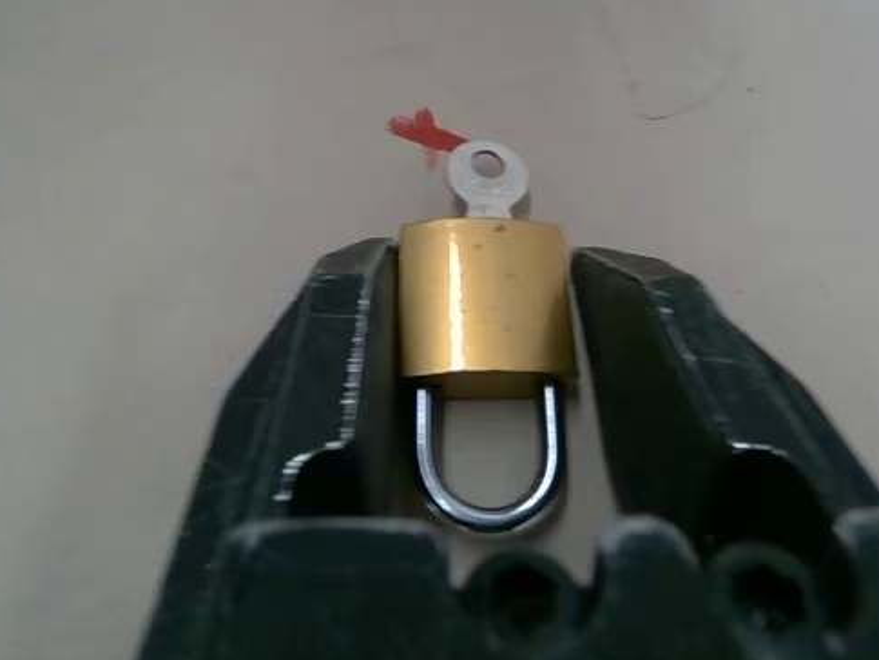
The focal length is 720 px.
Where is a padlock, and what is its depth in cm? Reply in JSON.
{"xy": [484, 309], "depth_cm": 9.4}
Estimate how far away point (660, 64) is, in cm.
12.7
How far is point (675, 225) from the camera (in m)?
0.105
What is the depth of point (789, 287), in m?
0.101
